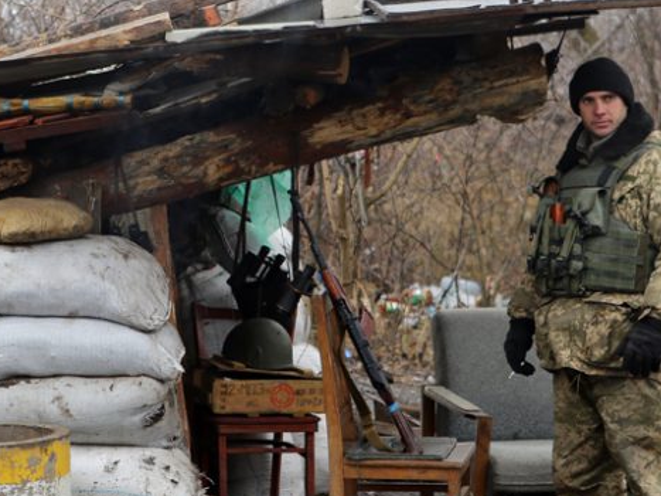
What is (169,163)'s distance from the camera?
5696 millimetres

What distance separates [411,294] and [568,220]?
22.7ft

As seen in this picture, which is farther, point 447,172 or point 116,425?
point 447,172

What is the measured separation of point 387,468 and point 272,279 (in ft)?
5.76

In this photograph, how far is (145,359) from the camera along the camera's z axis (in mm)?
5181

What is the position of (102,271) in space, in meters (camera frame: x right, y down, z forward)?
(-0.89, 0.09, 5.25)

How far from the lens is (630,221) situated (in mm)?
5171

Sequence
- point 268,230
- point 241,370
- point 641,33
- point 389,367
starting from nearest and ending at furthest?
point 241,370, point 268,230, point 389,367, point 641,33

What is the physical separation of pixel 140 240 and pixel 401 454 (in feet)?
4.93

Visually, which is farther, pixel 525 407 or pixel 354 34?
pixel 525 407

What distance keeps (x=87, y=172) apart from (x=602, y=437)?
2.36m

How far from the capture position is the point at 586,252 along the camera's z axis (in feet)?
17.1

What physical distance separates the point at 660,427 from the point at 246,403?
1931 mm

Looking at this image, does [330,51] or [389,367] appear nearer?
[330,51]

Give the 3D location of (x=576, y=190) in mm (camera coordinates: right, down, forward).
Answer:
(960, -224, 5330)

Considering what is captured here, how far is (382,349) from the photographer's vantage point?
1144 centimetres

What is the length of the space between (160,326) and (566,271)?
5.23ft

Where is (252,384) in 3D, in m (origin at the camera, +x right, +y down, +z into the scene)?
(-0.35, 0.62, 6.18)

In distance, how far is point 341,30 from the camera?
191 inches

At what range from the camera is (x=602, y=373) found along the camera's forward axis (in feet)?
16.9

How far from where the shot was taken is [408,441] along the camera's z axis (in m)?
5.65

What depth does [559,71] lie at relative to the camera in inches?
546

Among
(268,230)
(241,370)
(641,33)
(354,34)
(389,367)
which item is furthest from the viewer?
(641,33)
